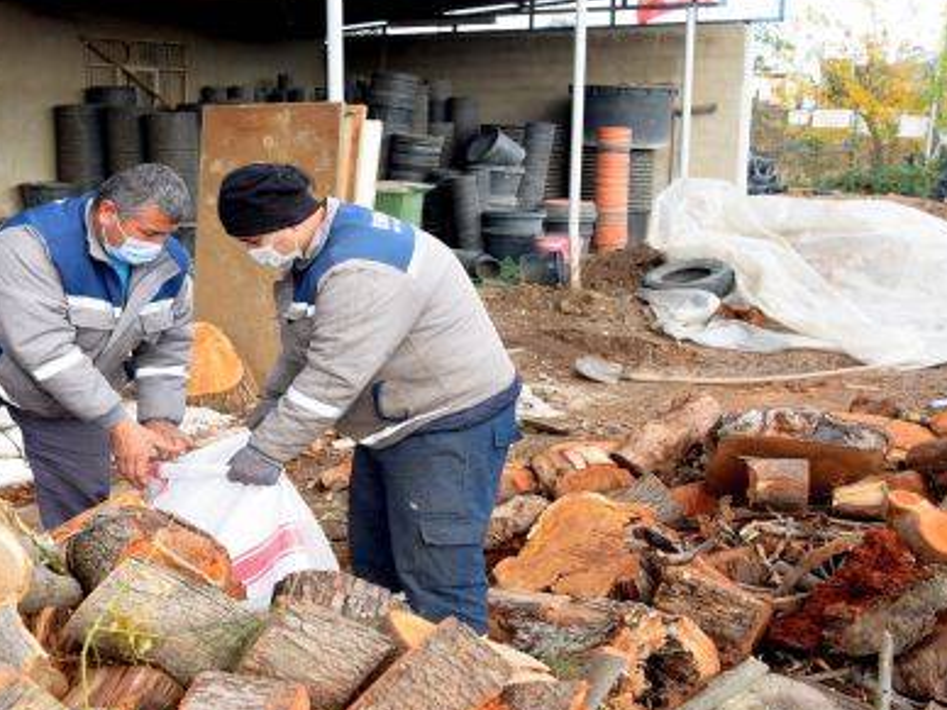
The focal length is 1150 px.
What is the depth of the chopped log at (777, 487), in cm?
445.3
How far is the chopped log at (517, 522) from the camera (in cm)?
455.7
